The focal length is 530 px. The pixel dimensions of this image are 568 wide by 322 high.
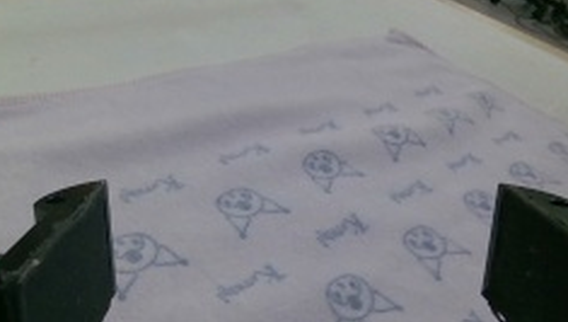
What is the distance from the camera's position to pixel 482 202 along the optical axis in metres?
0.267

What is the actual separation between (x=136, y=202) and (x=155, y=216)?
0.036ft

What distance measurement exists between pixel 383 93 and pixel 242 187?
151 millimetres

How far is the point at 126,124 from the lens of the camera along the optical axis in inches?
9.70

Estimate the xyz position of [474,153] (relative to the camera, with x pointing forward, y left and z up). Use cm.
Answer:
(30.7, -10.8, 0.4)

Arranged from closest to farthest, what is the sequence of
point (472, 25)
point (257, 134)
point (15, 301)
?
point (15, 301), point (257, 134), point (472, 25)

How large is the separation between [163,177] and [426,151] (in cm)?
15.2

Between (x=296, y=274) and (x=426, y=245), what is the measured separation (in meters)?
0.066

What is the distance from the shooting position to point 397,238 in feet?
0.741

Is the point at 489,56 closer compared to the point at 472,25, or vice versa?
the point at 489,56

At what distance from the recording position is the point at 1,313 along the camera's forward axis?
2.35 inches

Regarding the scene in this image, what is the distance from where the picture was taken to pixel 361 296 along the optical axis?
193 millimetres

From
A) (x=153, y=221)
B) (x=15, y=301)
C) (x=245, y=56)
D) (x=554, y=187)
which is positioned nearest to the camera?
(x=15, y=301)

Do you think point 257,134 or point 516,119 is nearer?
point 257,134

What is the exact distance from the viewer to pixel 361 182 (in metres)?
0.255

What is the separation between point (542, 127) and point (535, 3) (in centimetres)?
351.9

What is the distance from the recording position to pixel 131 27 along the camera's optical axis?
0.335 metres

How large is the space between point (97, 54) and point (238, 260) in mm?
169

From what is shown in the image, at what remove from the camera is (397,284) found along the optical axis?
0.667ft

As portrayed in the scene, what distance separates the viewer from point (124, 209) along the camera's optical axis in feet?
0.653

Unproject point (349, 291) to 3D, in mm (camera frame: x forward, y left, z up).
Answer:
(194, -24, -48)

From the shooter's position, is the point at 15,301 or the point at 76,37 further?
the point at 76,37

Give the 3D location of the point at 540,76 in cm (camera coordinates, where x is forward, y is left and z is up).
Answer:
(45.4, -21.2, 7.0)
